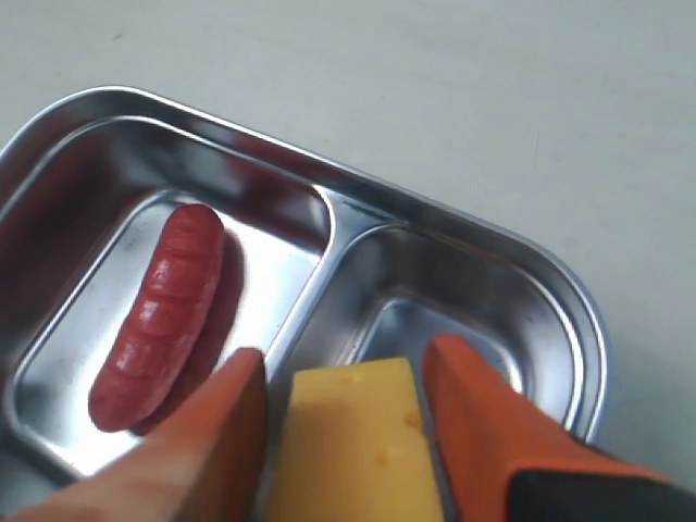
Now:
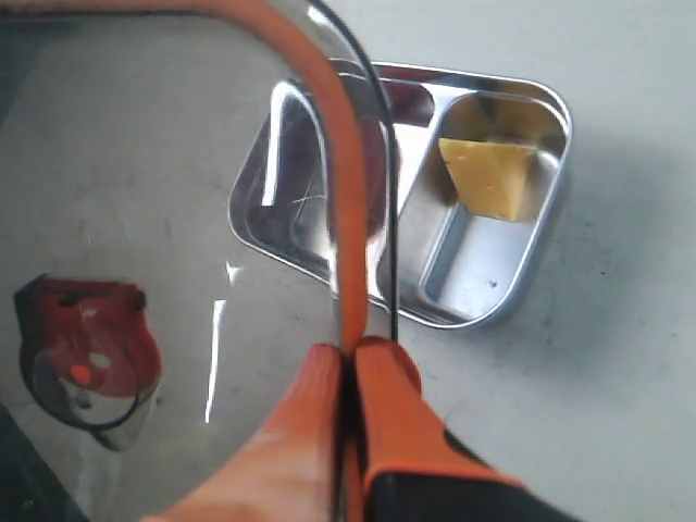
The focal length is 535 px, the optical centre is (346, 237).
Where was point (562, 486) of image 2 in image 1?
out of view
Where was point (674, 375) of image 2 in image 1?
out of view
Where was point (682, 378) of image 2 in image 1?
out of view
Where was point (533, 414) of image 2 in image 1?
out of view
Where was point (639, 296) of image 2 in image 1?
out of view
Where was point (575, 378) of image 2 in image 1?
out of view
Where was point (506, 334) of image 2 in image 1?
out of view
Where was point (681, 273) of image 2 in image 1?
out of view
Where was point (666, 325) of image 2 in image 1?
out of view
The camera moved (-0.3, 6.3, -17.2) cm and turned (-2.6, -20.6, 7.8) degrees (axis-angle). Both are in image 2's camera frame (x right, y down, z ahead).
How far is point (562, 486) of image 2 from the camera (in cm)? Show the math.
Same point in image 1: out of view, so can't triangulate
Estimated depth ≈ 28.7 cm
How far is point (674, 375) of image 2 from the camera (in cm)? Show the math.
Same point in image 1: out of view, so can't triangulate
Estimated depth ≈ 27.7 cm
